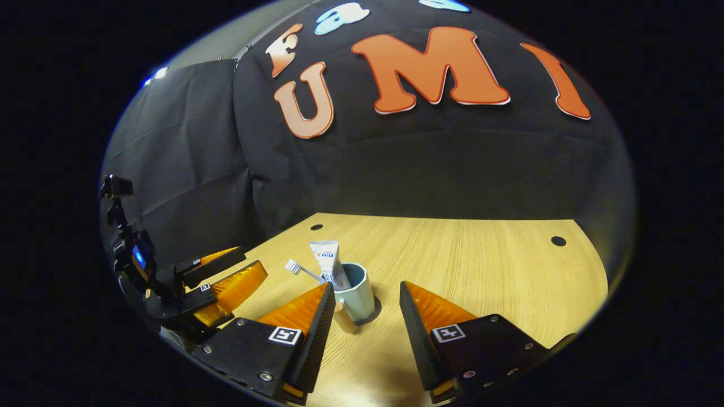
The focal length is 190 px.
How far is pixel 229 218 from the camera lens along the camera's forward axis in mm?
603

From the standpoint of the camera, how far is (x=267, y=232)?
695mm

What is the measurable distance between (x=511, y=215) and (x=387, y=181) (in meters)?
0.399

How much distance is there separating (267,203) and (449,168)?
2.310ft

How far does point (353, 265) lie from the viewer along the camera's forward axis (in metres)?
0.230

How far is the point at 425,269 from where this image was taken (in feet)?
0.983

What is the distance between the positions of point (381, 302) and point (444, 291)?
10.2cm

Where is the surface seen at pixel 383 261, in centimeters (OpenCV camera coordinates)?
(4.2, 12.1, 35.6)

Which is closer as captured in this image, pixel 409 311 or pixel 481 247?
pixel 409 311

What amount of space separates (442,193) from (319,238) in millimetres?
387

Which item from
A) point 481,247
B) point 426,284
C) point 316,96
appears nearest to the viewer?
point 426,284

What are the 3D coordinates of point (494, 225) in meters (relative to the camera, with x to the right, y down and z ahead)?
(0.311, 0.044, 0.347)

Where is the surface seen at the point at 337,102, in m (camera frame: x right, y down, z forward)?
(-0.073, -0.349, 0.430)

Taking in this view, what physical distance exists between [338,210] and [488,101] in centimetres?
62.1

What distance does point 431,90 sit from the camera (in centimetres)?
30.0

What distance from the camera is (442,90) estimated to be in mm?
289

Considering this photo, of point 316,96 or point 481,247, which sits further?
point 316,96

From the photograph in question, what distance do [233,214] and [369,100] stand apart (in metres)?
0.702

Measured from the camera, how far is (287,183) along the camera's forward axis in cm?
68.9

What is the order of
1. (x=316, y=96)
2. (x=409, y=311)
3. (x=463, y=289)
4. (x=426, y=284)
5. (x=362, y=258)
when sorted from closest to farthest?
(x=409, y=311)
(x=463, y=289)
(x=426, y=284)
(x=362, y=258)
(x=316, y=96)

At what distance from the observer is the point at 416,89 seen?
1.040 feet

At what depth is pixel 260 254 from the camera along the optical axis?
1.629 ft

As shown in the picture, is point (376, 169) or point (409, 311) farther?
point (376, 169)
